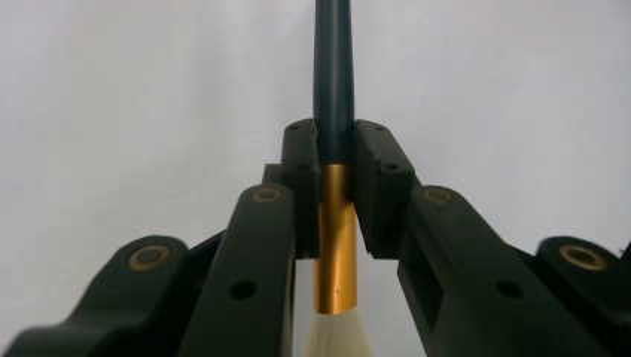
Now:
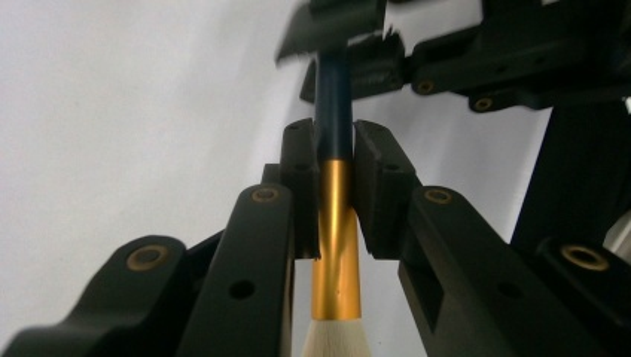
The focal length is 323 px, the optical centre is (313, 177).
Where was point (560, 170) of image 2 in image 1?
out of view
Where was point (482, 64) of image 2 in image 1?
moved
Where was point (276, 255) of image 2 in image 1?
on the gripper
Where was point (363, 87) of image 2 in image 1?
moved
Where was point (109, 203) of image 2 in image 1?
[290, 56]
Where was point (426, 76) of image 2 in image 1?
moved
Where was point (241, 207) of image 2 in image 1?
on the gripper
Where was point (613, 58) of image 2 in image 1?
moved
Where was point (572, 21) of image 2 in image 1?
moved
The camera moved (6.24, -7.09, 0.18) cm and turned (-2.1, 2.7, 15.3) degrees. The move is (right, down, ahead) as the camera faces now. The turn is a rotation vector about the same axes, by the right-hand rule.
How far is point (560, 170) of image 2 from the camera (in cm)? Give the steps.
Same point in image 1: out of view, so can't triangulate
Depth by eye: about 20.4 cm
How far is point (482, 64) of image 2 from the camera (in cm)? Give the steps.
Same point in image 1: it moved, so can't triangulate
Depth by eye: about 10.9 cm
